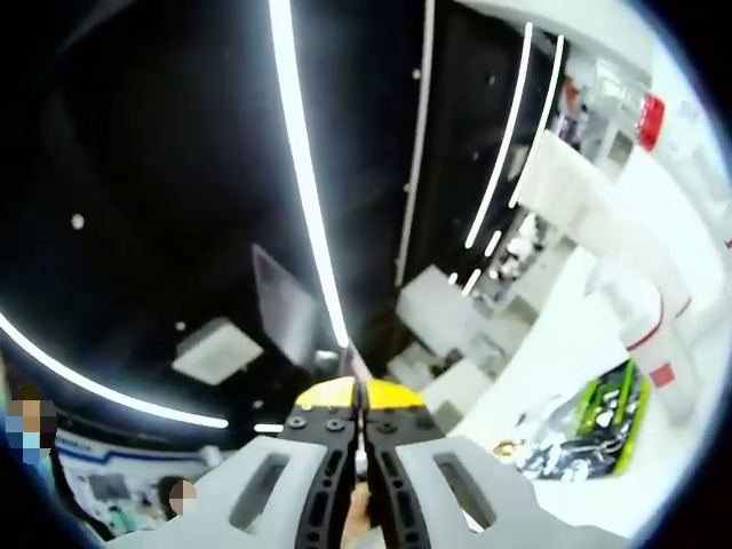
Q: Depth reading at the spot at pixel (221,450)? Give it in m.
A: 3.66
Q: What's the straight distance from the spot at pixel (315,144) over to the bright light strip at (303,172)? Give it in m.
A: 0.42
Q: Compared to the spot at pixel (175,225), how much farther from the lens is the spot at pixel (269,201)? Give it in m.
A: 0.52
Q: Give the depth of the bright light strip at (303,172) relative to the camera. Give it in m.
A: 1.82
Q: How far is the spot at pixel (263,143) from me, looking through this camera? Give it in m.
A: 1.70
